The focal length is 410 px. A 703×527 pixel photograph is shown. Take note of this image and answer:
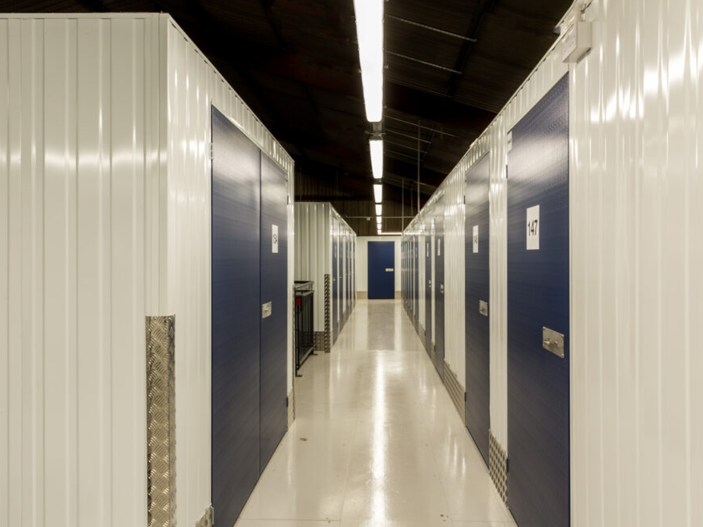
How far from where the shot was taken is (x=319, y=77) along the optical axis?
570 cm

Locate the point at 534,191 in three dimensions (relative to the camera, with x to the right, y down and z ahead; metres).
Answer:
(1.03, -0.40, 2.25)

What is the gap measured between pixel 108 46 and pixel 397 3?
341 centimetres

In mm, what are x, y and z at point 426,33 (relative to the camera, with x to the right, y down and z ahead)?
(877, -2660, 4654)

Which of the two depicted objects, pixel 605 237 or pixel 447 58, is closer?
pixel 605 237

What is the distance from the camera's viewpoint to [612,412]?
4.83 feet

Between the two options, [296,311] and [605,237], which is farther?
[296,311]

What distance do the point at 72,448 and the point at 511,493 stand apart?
2490 mm

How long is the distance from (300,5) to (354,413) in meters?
4.47

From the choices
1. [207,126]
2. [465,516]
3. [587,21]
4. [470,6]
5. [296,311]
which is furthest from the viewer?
[296,311]

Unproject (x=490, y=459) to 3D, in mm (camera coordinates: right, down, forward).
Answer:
(1085, 1527, 3119)

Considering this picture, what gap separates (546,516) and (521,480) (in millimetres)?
390

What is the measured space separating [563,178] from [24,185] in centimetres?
242

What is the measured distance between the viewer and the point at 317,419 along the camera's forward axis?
172 inches

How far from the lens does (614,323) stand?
4.83 feet

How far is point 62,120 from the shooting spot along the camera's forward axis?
180 centimetres

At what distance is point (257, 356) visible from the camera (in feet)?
9.83

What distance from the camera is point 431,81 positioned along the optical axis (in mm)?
5701

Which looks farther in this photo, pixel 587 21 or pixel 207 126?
pixel 207 126

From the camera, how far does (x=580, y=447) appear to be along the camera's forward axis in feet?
5.61

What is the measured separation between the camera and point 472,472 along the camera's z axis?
3.23 meters

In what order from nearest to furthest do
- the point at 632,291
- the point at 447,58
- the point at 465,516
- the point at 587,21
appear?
the point at 632,291
the point at 587,21
the point at 465,516
the point at 447,58

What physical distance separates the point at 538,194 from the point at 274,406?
2.67 meters
